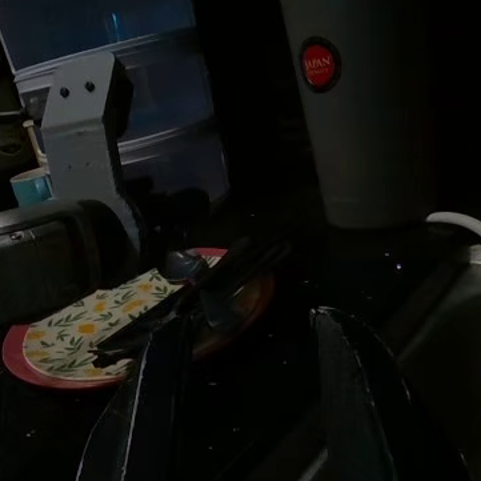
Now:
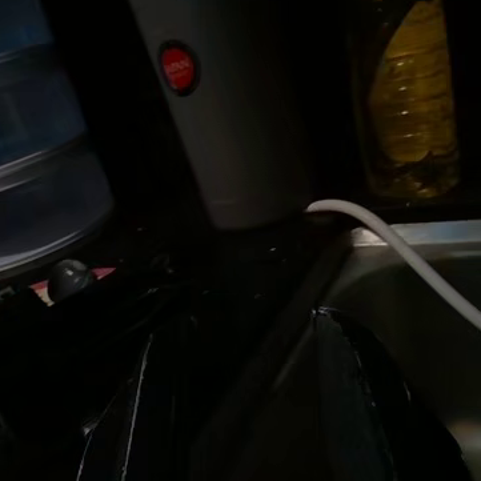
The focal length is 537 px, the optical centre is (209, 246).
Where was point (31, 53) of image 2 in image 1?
[174, 36]
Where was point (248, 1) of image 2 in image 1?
[399, 5]
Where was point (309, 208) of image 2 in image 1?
[429, 218]
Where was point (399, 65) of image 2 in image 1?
out of view
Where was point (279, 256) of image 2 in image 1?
[392, 262]
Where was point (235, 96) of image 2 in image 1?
[371, 98]
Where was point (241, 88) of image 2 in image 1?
[379, 91]
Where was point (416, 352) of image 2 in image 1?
out of view
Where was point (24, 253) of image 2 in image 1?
hidden
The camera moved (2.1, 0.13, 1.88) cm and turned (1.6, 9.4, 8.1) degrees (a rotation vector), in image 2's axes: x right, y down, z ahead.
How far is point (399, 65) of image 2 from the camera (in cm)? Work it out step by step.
In image 1: out of view, so can't triangulate
Depth ≈ 42.3 cm
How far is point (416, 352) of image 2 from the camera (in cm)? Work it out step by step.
In image 1: out of view, so can't triangulate
Depth ≈ 41.3 cm
